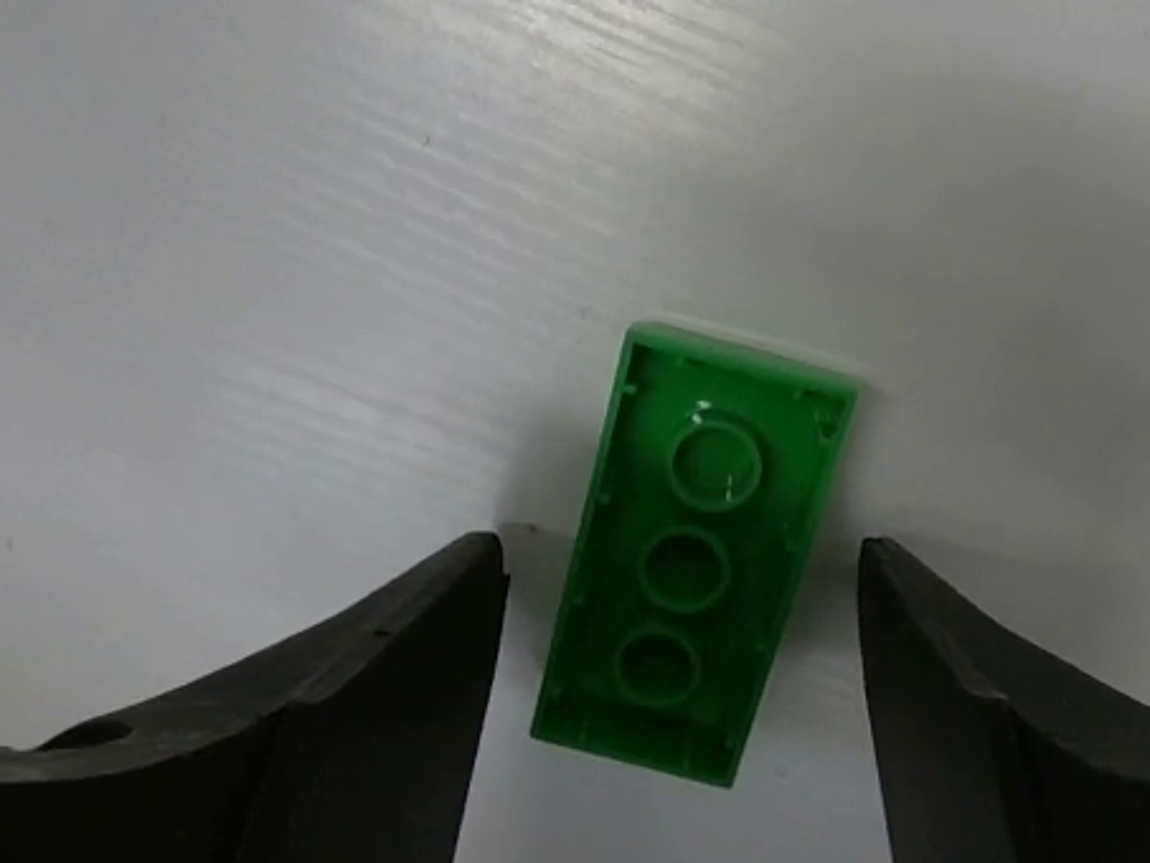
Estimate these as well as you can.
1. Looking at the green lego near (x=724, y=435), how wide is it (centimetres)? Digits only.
3.1
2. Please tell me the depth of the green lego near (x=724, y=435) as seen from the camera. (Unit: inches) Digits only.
5.4
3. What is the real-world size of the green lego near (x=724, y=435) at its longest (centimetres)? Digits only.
6.4
